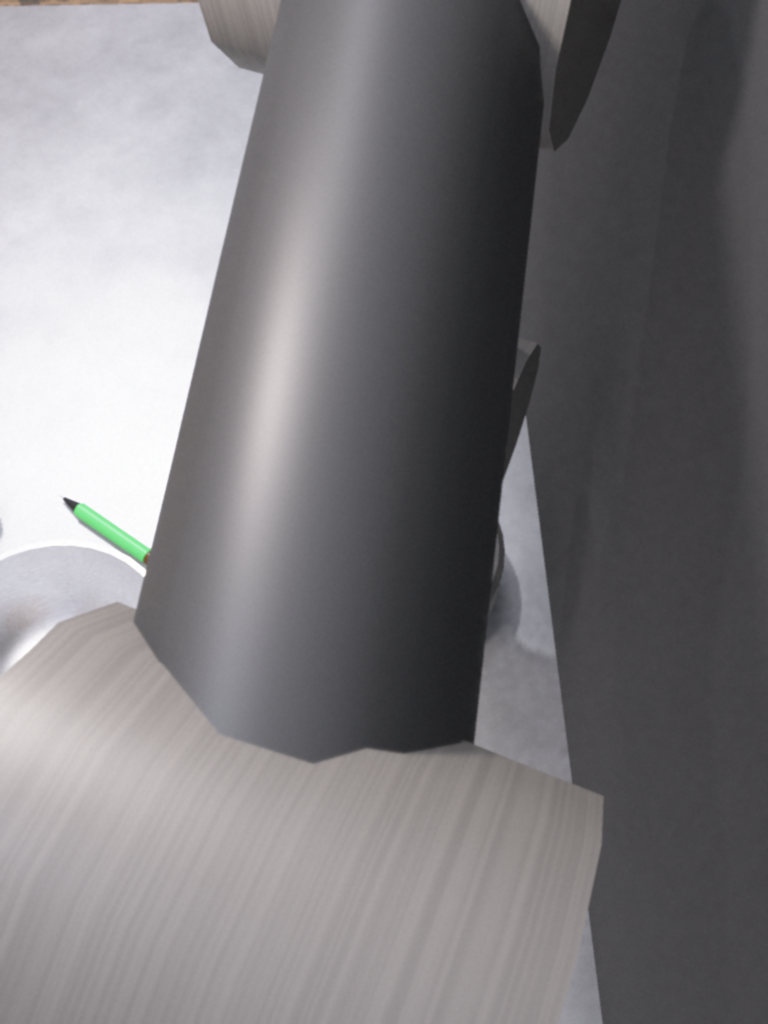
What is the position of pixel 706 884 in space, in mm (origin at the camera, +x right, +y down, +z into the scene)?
(109, 126, 324)

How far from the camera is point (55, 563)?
0.573m

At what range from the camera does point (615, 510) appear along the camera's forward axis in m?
0.434

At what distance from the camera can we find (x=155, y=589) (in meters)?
0.198

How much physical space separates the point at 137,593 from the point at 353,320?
402 millimetres

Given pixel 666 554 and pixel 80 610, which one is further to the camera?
pixel 80 610

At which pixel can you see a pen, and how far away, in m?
(108,529), 0.619 m

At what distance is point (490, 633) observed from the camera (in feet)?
1.943

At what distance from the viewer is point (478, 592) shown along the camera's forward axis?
204 millimetres

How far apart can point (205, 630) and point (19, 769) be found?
40 mm

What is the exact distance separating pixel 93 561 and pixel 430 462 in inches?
16.42

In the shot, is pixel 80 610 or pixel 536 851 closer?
pixel 536 851

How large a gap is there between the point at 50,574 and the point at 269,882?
1.511 feet

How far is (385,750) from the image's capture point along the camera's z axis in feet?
0.583

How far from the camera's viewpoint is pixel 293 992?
0.146 meters

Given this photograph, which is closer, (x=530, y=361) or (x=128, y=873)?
(x=128, y=873)

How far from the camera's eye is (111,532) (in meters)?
0.618

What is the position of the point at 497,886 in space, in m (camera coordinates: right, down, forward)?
(0.019, 0.061, 0.157)
